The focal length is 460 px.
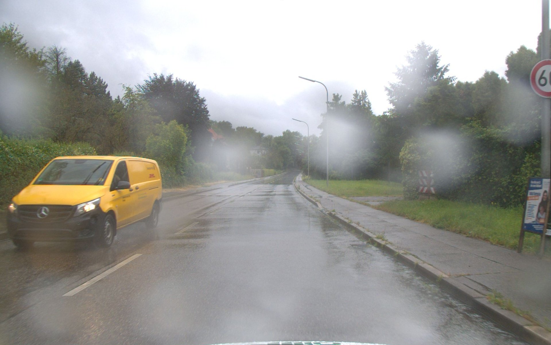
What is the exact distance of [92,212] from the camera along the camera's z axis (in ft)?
31.4

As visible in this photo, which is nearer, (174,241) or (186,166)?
(174,241)

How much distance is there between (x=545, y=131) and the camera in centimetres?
1274

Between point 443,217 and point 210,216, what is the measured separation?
854 centimetres

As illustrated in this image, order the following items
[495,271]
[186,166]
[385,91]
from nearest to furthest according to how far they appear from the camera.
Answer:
[495,271], [186,166], [385,91]

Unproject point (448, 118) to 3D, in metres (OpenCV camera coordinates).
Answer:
(6.58, -1.92, 18.08)

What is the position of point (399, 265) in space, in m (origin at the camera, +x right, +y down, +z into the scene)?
(2.05, 1.56, 7.95)

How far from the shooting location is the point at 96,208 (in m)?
9.71

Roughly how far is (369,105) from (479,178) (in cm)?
5975

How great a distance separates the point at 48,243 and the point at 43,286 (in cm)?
83

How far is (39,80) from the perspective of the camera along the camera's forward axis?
22.0 meters

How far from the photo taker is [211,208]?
20.5 m

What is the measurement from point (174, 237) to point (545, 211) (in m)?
10.6

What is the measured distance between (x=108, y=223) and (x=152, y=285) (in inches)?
151

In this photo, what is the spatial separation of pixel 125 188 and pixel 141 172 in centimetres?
134

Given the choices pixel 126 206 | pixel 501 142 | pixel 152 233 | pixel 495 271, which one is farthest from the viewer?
pixel 501 142

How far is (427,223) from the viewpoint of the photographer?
40.5 feet

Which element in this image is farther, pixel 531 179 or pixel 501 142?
pixel 501 142

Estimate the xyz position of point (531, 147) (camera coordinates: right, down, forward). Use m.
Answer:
(7.25, -0.62, 13.38)

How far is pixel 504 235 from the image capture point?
889cm

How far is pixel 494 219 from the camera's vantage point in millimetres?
9969

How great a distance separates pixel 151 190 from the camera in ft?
41.0

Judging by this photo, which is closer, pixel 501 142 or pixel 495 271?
pixel 495 271
